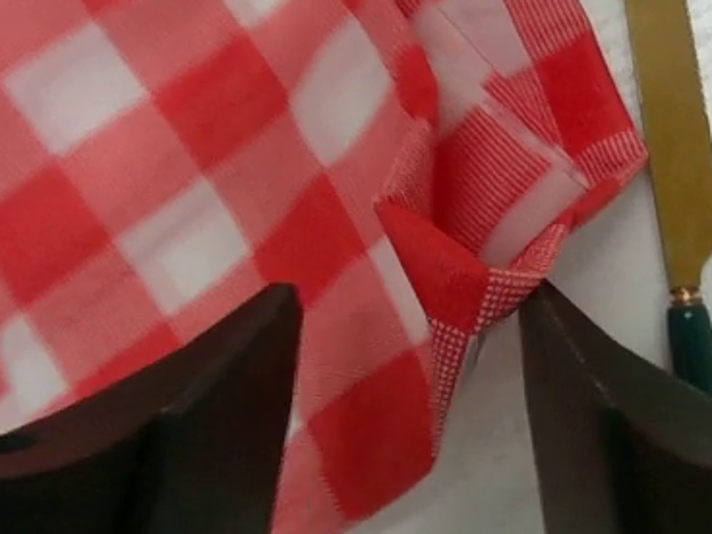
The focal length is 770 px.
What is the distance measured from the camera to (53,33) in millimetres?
215

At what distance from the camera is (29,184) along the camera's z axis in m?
0.22

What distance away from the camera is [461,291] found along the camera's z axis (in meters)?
0.16

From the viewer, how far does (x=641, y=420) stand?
0.08 metres

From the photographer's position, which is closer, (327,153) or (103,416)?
(103,416)

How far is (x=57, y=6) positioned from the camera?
214 mm

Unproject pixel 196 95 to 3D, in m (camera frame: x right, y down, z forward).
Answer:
(-0.043, -0.046, 0.207)

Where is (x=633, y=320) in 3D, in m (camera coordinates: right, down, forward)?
(0.070, 0.014, 0.190)

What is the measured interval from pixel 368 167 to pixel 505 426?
79 millimetres

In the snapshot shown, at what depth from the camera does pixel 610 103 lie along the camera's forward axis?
0.591 feet

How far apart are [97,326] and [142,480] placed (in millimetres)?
153

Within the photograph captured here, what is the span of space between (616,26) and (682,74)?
2.2cm

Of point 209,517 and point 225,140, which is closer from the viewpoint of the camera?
point 209,517

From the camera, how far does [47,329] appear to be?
223mm

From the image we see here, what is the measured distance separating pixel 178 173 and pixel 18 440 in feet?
0.45

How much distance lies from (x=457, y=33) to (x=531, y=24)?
0.062 feet

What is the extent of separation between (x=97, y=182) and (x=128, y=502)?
157mm

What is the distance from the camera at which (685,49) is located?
177 millimetres

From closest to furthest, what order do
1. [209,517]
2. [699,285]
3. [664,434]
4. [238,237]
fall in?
[664,434], [209,517], [699,285], [238,237]

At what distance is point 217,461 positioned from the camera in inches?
3.85

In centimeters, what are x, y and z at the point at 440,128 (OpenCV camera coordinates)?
(2.1, -3.5, 18.8)

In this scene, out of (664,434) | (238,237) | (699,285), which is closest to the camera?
(664,434)
